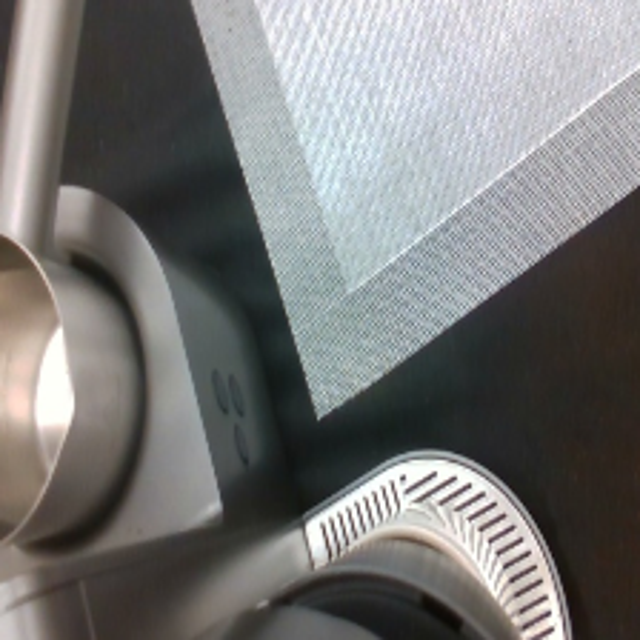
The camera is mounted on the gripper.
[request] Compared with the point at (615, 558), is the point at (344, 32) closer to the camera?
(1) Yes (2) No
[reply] 2
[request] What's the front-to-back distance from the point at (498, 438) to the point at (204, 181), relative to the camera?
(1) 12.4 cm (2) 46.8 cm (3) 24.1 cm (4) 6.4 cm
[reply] 4
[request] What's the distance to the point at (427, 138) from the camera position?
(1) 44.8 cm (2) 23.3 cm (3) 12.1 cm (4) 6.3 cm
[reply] 1
